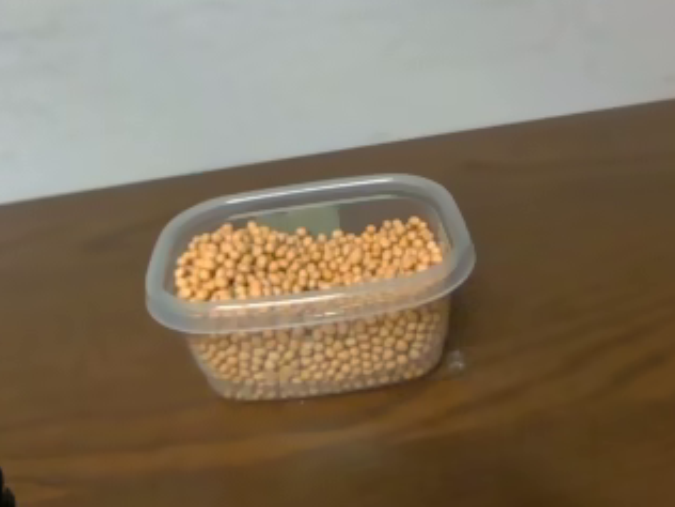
What is the depth value of the spot at pixel (334,238)? Report lengths in inches. The spot at pixel (334,238) sits about 15.4 inches away.
What's the range from the camera to the spot at pixel (661,420)? Report lengths in inches. Maybe 12.4 inches.
depth of the spot at pixel (436,448)
Report lengths in inches. I'd say 12.4 inches.
